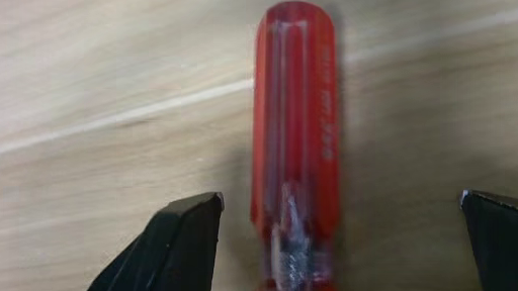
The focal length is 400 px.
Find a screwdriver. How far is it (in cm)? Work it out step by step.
Pixel: (295, 190)
Edge pixels: (252, 184), (338, 184)
Size in pixels = 338 − 252 = 86 px
Actual size ≈ 2.3 cm
Depth = focal length × actual size / size in pixels = 400 × 2.3 / 86 = 10.7 cm
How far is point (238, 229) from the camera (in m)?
0.12
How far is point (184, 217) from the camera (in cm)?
7.8
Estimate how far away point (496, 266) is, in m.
0.09
